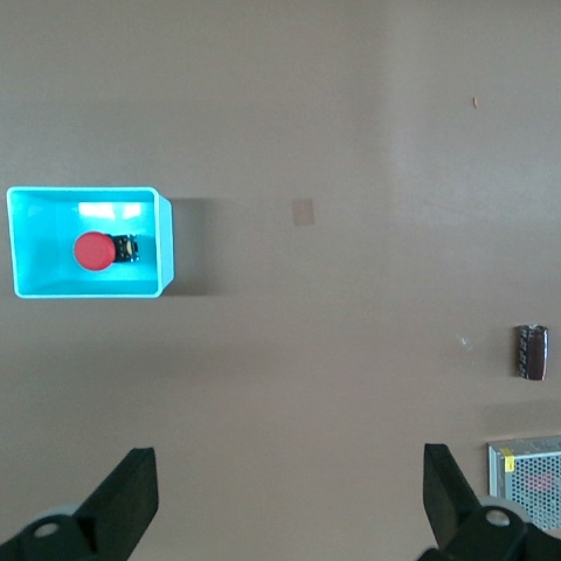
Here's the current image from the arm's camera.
Using the gripper's own axes, the move from the fingertips to the red button seen at x=92, y=248 is 21.0 centimeters left, 7.4 centimeters up and 27.6 centimeters forward.
